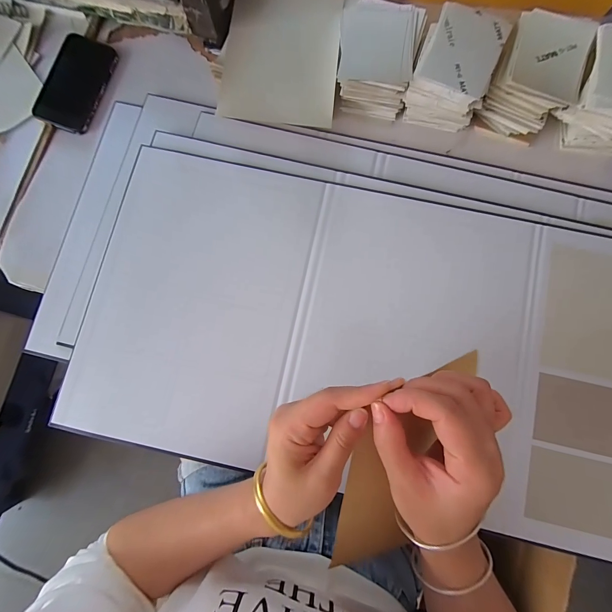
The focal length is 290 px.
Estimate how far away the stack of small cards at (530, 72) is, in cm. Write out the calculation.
Edge pixels: (563, 15), (509, 136)
True span parallel to the image plane ≈ 17.9 cm
Apparent span = sqrt((563 - 509)^2 + (136 - 15)^2) = 133 px
Depth = focal length * true span / apparent span = 290 * 17.9 / 133 = 39.0 cm
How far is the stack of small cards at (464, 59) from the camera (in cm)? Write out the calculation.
Edge pixels: (477, 8), (431, 128)
True span parallel to the image plane ≈ 17.4 cm
Apparent span = sqrt((477 - 431)^2 + (128 - 8)^2) = 129 px
Depth = focal length * true span / apparent span = 290 * 17.4 / 129 = 39.1 cm
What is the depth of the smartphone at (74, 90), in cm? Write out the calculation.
Edge pixels: (96, 41), (57, 128)
True span parallel to the image plane ≈ 14.4 cm
Apparent span = sqrt((96 - 57)^2 + (128 - 41)^2) = 95 px
Depth = focal length * true span / apparent span = 290 * 14.4 / 95 = 44.0 cm
